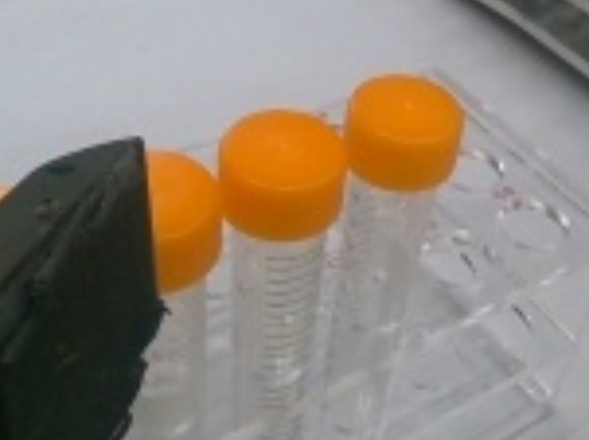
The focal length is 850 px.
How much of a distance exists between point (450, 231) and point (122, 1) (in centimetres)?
25.6

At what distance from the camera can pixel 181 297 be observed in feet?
0.440

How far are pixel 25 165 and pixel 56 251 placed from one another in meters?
0.251

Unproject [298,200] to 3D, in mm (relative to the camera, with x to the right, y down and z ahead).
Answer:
(1, -3, 133)

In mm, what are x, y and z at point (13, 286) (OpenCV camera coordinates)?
(-22, 5, 71)

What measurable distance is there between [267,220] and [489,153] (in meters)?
0.103

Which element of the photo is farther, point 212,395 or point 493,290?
point 493,290

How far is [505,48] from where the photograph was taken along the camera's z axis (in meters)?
0.390

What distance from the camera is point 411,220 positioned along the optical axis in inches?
6.04

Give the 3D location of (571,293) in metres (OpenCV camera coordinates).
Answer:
(0.094, 0.025, 0.280)

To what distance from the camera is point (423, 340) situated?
0.179 meters

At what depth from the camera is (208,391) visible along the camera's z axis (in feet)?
0.535

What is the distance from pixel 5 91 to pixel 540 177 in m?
0.225

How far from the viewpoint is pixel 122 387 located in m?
0.090

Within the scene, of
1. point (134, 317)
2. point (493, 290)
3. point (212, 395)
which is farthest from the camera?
point (493, 290)

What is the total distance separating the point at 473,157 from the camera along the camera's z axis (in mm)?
217

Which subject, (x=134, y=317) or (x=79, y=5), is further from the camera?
(x=79, y=5)

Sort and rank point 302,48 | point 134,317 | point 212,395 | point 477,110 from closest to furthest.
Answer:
point 134,317 < point 212,395 < point 477,110 < point 302,48

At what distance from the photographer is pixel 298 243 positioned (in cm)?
13.9

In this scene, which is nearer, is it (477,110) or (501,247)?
(501,247)

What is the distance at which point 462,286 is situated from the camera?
0.187 metres

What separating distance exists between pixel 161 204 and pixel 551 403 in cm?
16.2

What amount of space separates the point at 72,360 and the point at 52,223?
0.040 feet
